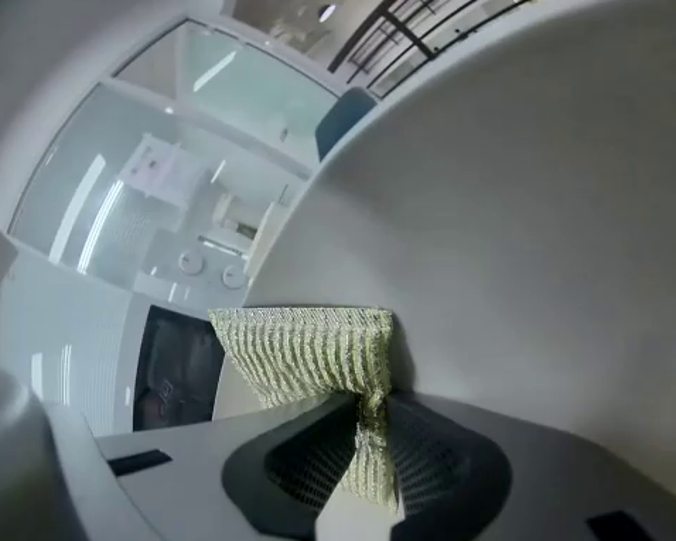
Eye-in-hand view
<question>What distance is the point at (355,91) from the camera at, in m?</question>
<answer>Roughly 0.443 m.</answer>
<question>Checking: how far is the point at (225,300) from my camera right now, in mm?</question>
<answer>Roughly 352 mm.</answer>
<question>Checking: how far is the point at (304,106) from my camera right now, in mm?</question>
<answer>Roughly 1654 mm.</answer>
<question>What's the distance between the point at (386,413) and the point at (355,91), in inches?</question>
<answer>Roughly 24.5 in.</answer>
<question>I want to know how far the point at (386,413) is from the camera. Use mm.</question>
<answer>Roughly 91 mm.</answer>
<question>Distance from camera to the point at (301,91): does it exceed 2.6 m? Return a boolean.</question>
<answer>False</answer>
